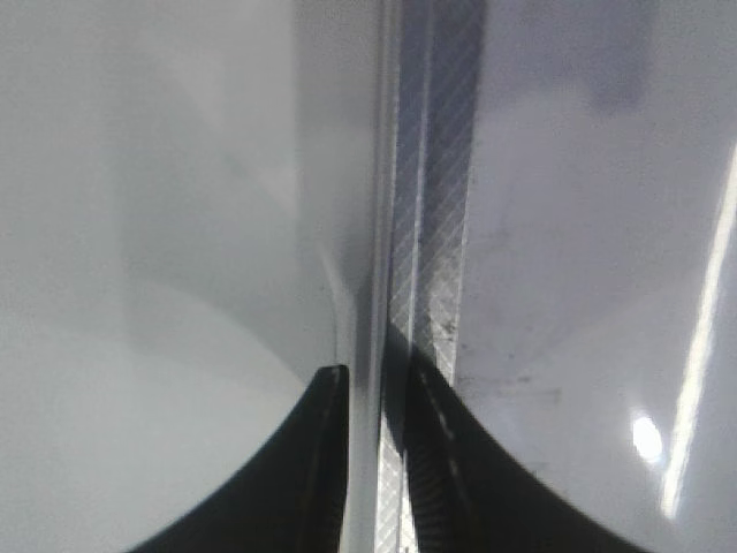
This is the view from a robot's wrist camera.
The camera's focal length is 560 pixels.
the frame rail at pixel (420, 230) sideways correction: 0.3 in right
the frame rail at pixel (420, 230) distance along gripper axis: 0.3 in
